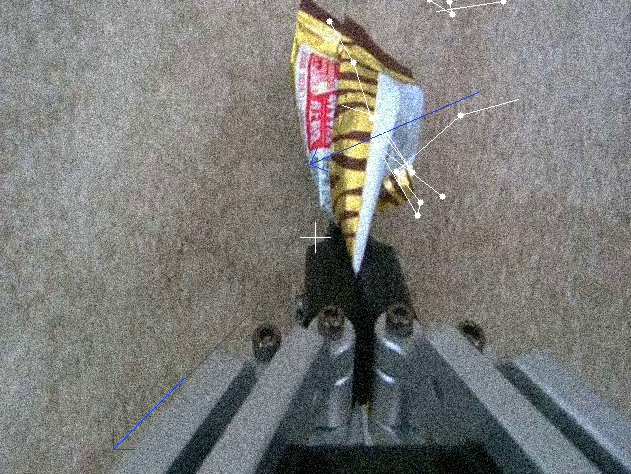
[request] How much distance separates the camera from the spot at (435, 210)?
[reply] Around 14.8 centimeters.
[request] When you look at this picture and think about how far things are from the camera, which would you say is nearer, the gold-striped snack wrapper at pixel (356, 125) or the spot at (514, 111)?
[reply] The gold-striped snack wrapper at pixel (356, 125).
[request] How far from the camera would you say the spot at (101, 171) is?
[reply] Around 14.0 centimeters.
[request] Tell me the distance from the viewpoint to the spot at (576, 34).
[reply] Around 16.9 centimeters.
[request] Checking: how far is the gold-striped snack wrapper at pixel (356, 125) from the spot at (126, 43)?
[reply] Around 11.8 centimeters.
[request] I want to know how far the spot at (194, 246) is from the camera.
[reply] Around 13.7 centimeters.
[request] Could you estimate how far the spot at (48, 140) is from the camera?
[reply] Around 14.0 centimeters.
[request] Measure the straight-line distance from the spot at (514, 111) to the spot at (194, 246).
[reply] Around 16.1 centimeters.
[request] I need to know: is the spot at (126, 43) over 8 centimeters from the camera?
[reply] Yes.
